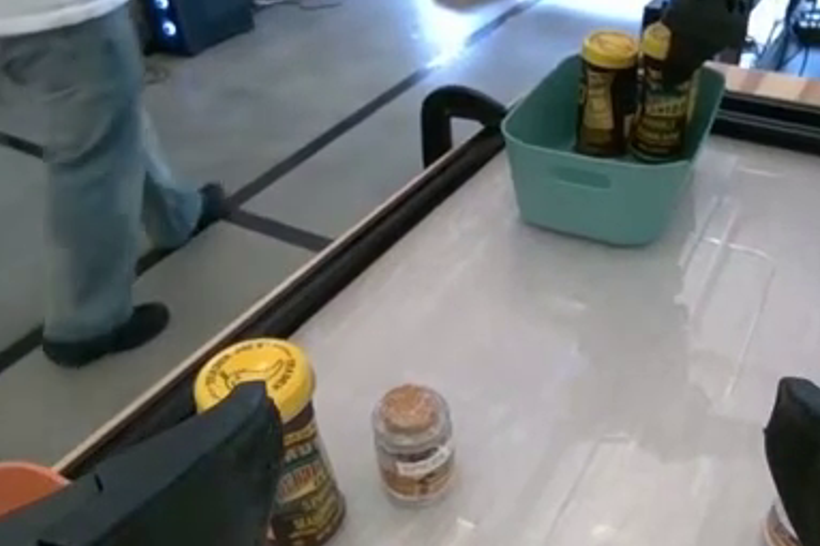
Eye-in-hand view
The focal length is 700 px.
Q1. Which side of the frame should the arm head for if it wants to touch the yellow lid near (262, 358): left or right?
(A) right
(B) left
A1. B

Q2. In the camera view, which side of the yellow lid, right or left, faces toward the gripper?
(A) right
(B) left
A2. A

